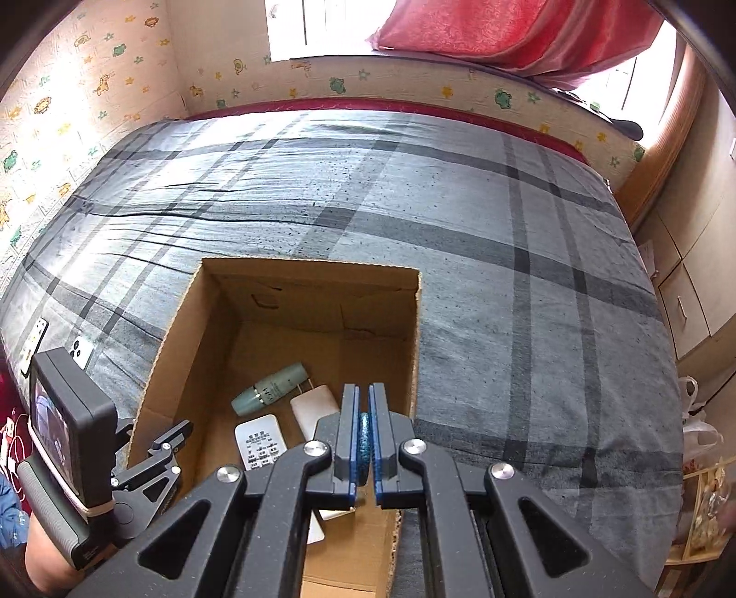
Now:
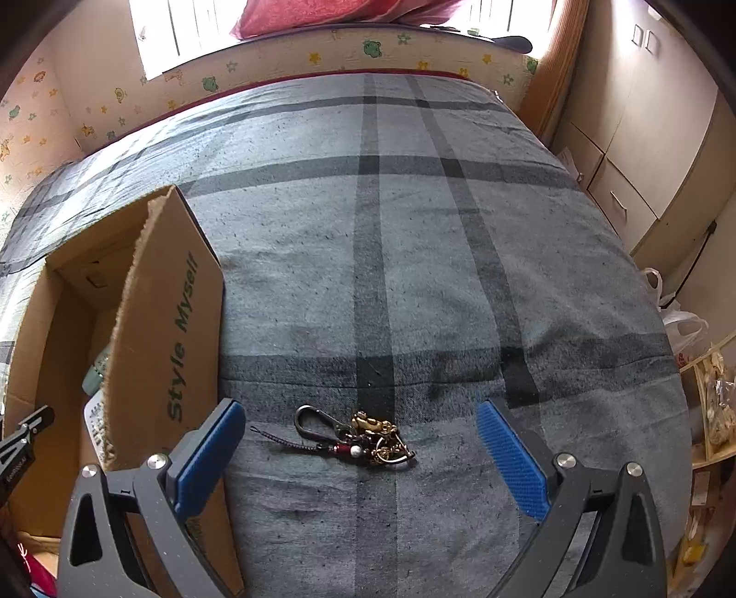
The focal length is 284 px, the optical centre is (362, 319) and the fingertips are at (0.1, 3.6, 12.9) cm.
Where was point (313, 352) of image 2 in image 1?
[479, 429]
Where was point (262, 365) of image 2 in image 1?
[441, 432]
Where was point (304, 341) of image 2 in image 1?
[475, 420]
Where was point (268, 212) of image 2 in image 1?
[442, 284]
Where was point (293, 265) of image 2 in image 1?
[468, 350]
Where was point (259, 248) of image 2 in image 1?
[440, 324]
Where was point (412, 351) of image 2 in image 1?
[540, 442]
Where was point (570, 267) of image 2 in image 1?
[638, 393]
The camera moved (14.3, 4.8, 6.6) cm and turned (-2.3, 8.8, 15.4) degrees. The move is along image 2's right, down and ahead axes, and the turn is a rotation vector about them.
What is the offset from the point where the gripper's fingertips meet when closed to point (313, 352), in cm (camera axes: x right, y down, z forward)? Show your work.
Match in image 1: (479, 429)
Lens distortion: too large to triangulate
Depth ≈ 21.6 cm
Right of the camera = (x − centre x) × depth ÷ focal length = (313 − 362) × 21.6 ÷ 284 = -3.7 cm
Down from the camera = (y − centre y) × depth ÷ focal length = (352 − 319) × 21.6 ÷ 284 = 2.5 cm
From the fingertips = (right, down, depth) − fingertips = (-3.7, 2.5, 21.6) − (0.1, 3.6, 12.9) = (-3.8, -1.1, 8.7) cm
Between the fingers? no
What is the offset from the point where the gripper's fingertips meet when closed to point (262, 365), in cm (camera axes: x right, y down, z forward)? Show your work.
Match in image 1: (441, 432)
Lens distortion: too large to triangulate
Depth ≈ 21.1 cm
Right of the camera ≈ -7.9 cm
Down from the camera ≈ 3.6 cm
From the fingertips = (right, down, depth) − fingertips = (-7.9, 3.6, 21.1) − (0.1, 3.6, 12.9) = (-8.0, 0.0, 8.2) cm
Between the fingers? no
